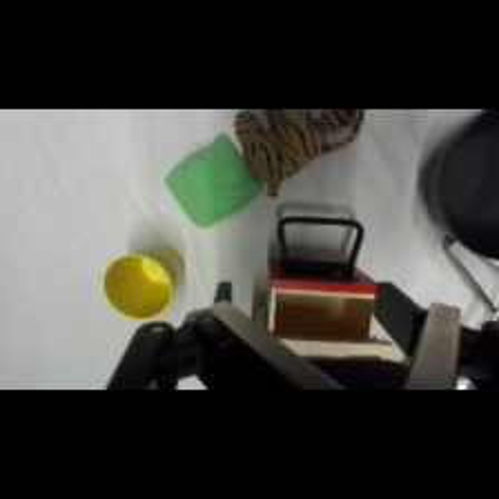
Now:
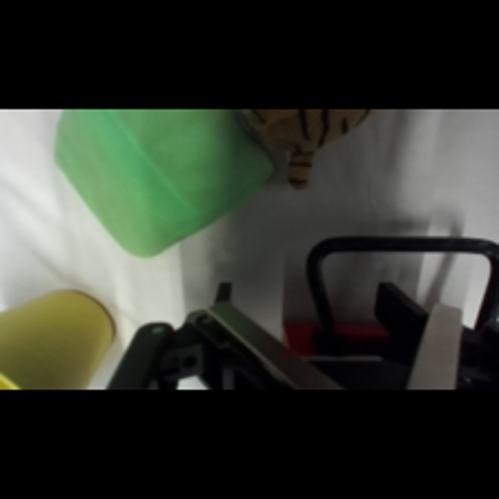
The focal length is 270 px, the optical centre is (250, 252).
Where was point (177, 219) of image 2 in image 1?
[221, 209]
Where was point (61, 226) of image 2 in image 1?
[162, 212]
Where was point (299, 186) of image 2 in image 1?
[273, 196]
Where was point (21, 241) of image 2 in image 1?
[141, 219]
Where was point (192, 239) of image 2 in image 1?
[224, 220]
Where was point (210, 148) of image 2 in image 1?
[235, 179]
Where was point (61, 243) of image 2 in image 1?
[161, 220]
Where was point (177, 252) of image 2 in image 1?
[216, 226]
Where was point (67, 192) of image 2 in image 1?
[166, 196]
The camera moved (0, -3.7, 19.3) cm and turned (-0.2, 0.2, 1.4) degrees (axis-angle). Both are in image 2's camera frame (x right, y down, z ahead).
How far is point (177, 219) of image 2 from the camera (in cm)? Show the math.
Match in image 1: (221, 209)
Lens distortion: small
With the camera's turn undone = (221, 209) rotated by (0.2, -0.2, -1.4) degrees = (219, 209)
Parallax in x = 219 - 177 = 42 px
Pixels from centre = 219 - 250 = -31 px
Depth = (focal length * move right - pixels from centre * move ahead) / parallax = (270 * 0 - (-31) * 19.3) / 42 = (0 - (-598.3)) / 42 = 598.3 / 42 = 14.2 cm
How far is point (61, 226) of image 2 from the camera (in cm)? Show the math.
Match in image 1: (162, 212)
Lens distortion: small
With the camera's turn undone = (162, 212) rotated by (0.2, -0.2, -1.4) degrees = (160, 213)
Parallax in x = 160 - 61 = 99 px
Pixels from centre = 160 - 250 = -90 px
Depth = (focal length * move right - pixels from centre * move ahead) / parallax = (270 * 0 - (-90) * 19.3) / 99 = (0 - (-1737)) / 99 = 1737 / 99 = 17.5 cm
